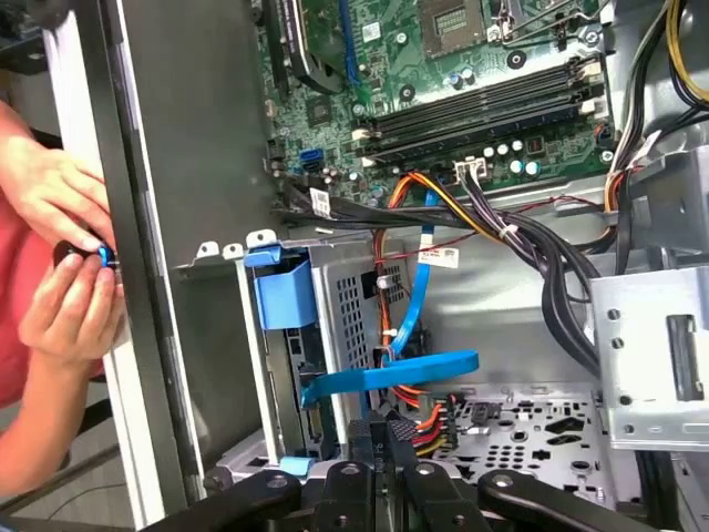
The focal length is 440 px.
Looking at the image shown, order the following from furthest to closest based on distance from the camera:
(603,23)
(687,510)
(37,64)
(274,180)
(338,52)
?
(37,64) → (274,180) → (338,52) → (603,23) → (687,510)

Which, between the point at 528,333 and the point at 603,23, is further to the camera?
the point at 528,333

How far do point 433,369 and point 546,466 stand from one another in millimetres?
100

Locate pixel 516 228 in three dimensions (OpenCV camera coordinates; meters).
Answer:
(0.092, -0.024, 0.246)

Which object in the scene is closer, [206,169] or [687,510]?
[687,510]

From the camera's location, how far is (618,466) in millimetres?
201

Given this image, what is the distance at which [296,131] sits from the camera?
359mm

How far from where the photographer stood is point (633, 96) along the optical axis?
10.25 inches

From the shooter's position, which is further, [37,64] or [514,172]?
[37,64]

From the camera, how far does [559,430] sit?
26.2 cm

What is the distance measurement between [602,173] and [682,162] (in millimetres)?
139

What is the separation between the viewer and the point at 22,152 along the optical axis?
1.567ft

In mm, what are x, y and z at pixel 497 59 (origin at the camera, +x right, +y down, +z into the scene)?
(97, -141, 290)

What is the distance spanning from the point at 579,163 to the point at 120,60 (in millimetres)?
273

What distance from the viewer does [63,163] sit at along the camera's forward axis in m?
0.461

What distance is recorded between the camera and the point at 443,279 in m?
0.339

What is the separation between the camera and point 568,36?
27.1 cm

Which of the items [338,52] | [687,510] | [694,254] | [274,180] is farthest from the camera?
[274,180]

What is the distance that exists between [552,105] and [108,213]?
424 mm

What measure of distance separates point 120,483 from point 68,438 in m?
1.176

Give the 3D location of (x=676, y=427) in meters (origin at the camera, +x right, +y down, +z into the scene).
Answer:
(0.109, 0.052, 0.145)

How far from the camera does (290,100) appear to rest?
1.175 ft

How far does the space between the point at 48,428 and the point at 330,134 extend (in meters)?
0.502
